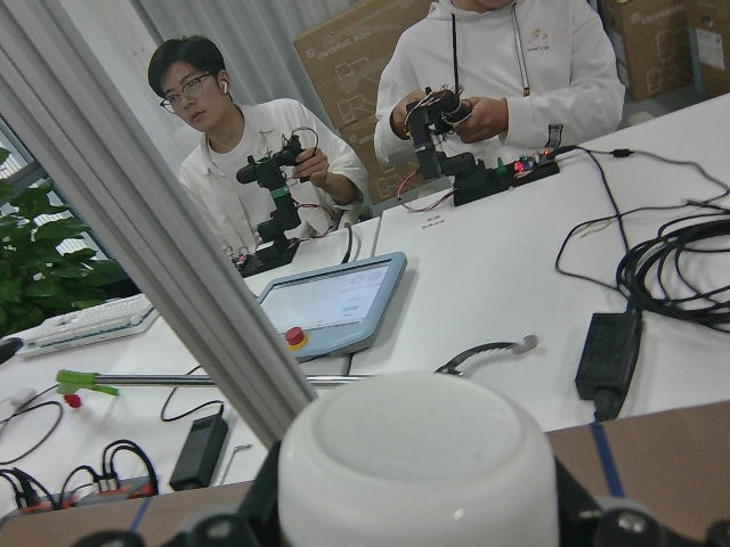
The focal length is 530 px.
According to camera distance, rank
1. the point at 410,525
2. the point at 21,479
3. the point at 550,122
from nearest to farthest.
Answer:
the point at 410,525, the point at 21,479, the point at 550,122

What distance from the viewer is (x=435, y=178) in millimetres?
1005

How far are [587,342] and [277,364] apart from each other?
35.2cm

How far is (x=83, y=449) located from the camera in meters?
0.88

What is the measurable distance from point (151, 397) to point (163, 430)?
0.380 feet

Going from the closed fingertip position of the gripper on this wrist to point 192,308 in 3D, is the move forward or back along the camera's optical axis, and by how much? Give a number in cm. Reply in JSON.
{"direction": "forward", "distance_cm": 22.8}

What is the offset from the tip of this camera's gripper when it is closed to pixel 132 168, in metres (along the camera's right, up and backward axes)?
(-0.156, 0.122, -0.165)

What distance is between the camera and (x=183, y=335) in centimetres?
40.6

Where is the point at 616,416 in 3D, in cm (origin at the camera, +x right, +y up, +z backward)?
(24.4, -14.0, -51.9)

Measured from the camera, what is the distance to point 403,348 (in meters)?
0.75

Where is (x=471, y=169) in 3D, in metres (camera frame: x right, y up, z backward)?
(0.196, 0.197, -0.999)

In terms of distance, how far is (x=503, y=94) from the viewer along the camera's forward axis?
4.130ft

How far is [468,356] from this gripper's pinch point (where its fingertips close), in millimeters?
521

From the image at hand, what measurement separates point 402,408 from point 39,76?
30.1 cm

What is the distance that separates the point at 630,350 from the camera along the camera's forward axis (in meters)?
0.56

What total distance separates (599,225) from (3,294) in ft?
8.74

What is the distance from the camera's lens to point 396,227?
105.6cm

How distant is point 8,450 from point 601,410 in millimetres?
1023

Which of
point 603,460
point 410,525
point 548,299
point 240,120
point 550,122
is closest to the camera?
point 410,525

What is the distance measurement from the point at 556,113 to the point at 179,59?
35.98 inches

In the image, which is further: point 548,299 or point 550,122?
point 550,122

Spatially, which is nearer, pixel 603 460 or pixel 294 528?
pixel 294 528

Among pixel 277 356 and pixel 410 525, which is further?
pixel 277 356

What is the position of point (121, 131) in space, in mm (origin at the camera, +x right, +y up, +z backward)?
(-149, 86, -322)

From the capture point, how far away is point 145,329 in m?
1.15

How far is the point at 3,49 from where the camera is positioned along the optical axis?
0.961 ft

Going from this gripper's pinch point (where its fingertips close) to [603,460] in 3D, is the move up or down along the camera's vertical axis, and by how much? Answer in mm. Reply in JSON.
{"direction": "down", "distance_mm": 90}
